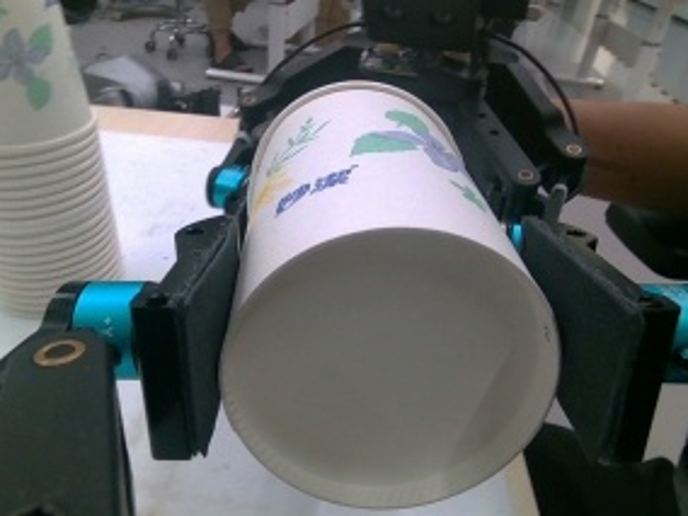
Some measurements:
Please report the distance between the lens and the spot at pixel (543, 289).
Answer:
3.8 inches.
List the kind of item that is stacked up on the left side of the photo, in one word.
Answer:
Cups
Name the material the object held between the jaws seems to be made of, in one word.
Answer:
Paper
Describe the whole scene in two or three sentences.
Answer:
A black gripper with blue-green metallic parts holds a white paper cup decorated with printed leaves and flowers, its base facing the camera. To the left, a tall stack of similar cups stands on a white tabletop. In the background are a grey floor, the wheeled base of a chair and part of a person's arm.
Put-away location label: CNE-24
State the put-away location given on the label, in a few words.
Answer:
CNE-24
